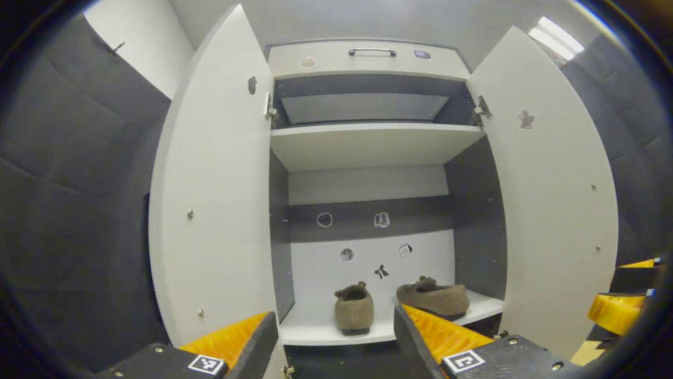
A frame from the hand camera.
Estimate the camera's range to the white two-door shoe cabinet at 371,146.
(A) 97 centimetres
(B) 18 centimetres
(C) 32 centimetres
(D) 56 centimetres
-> (D) 56 centimetres
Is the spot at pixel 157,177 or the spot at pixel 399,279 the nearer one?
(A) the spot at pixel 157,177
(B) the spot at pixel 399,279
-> (A) the spot at pixel 157,177
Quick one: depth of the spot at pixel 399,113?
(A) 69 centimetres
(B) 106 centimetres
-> (A) 69 centimetres
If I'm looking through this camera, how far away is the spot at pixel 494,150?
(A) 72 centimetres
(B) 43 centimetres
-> (B) 43 centimetres
